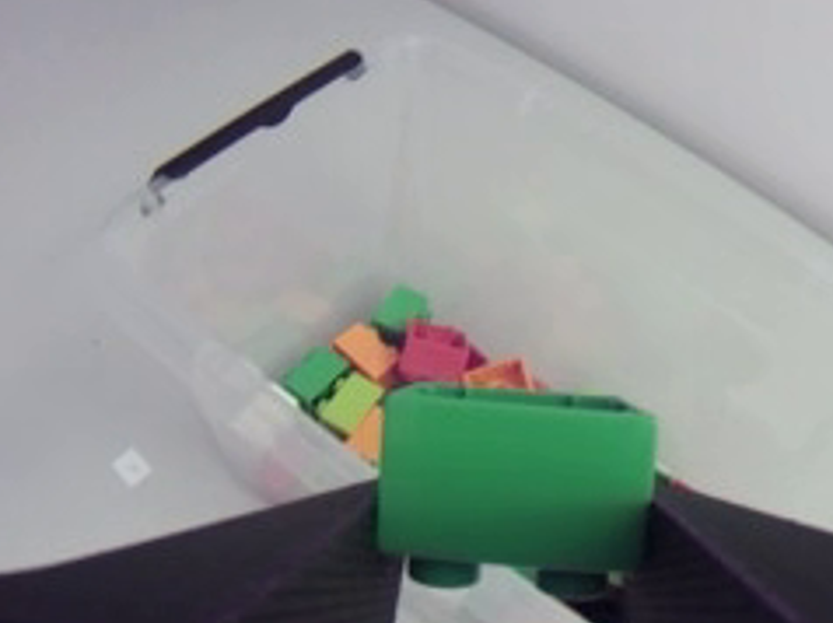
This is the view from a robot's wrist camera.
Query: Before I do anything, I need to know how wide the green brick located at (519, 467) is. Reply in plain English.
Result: Around 2 centimetres, I'd say.
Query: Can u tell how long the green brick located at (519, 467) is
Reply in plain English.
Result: Probably 3 centimetres.
